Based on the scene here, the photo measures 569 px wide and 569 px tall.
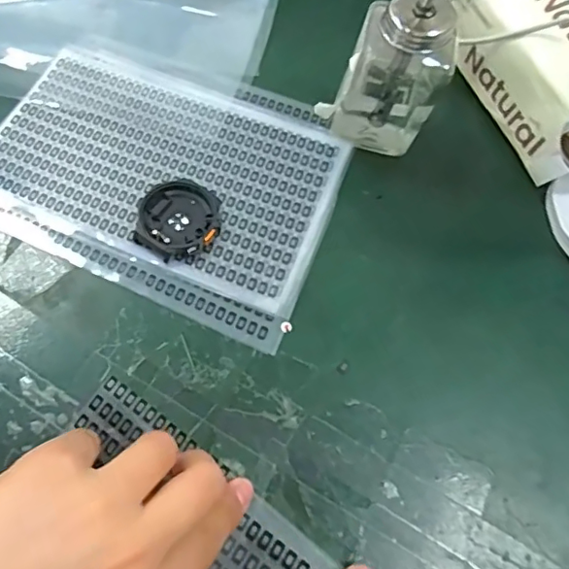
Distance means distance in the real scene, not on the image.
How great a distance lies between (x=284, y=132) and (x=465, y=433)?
0.678 ft

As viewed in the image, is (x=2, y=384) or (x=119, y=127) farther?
(x=119, y=127)

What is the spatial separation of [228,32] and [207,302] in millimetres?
225

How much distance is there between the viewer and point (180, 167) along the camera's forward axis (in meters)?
0.346

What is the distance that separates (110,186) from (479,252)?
0.235m

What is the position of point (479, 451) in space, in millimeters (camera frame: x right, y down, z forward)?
(94, 81, 313)

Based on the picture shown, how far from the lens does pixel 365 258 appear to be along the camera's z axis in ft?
1.138

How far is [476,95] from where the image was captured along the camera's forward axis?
40.1 cm

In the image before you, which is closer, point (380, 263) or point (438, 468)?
point (438, 468)

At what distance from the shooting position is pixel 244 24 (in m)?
0.404

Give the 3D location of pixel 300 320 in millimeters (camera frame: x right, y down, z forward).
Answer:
(6, 18, 323)

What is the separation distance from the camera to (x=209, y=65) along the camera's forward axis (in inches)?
15.18

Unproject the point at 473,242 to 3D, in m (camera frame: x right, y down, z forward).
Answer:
(0.113, -0.030, 0.366)

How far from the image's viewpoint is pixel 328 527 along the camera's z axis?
28.5 cm

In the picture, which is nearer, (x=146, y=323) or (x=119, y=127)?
(x=146, y=323)

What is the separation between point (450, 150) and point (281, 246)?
0.147 meters

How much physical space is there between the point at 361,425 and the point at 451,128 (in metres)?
0.218

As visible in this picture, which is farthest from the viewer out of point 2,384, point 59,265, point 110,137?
point 110,137

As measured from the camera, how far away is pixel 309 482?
29.2 cm

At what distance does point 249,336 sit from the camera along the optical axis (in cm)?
31.5

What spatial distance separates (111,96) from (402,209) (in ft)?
0.704

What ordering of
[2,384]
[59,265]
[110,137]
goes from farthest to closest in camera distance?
[110,137]
[59,265]
[2,384]

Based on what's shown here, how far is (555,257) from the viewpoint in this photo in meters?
0.368
